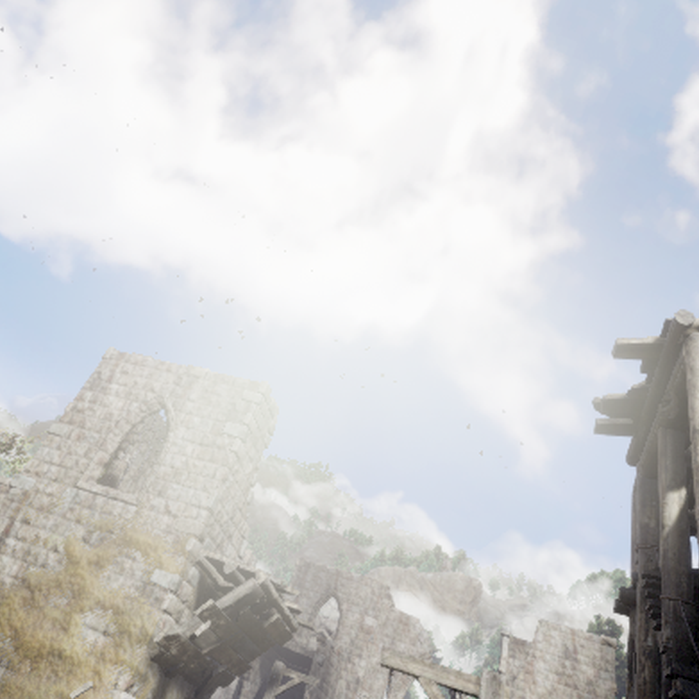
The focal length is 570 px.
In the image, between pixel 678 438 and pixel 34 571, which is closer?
pixel 678 438

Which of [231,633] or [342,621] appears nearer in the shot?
[231,633]

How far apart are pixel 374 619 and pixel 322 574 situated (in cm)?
423

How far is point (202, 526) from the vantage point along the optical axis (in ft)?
52.3

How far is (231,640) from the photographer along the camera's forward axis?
16885 mm

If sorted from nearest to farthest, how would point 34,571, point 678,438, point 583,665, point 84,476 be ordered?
point 678,438 < point 34,571 < point 84,476 < point 583,665

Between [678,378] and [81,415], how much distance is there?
16.4m

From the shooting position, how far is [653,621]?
422 inches

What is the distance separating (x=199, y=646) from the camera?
16.0 m

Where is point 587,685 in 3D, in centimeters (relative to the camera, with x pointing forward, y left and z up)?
(3377, -1271, -1766)

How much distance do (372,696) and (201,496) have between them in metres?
24.6

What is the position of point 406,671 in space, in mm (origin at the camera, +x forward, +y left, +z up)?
(7752, -697, -3903)

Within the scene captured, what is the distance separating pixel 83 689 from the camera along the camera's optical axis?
45.8ft

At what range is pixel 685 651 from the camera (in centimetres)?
904

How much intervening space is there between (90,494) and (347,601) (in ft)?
81.5

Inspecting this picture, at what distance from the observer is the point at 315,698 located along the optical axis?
104 feet

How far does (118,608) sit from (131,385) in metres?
6.62

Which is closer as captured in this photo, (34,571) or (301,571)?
(34,571)

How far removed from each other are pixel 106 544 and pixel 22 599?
7.21 ft

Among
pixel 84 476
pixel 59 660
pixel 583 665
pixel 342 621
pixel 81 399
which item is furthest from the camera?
pixel 342 621

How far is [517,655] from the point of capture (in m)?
40.1

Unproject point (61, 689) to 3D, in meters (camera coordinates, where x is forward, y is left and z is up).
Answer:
(14.09, 6.51, -7.51)

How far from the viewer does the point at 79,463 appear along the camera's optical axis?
1740 cm
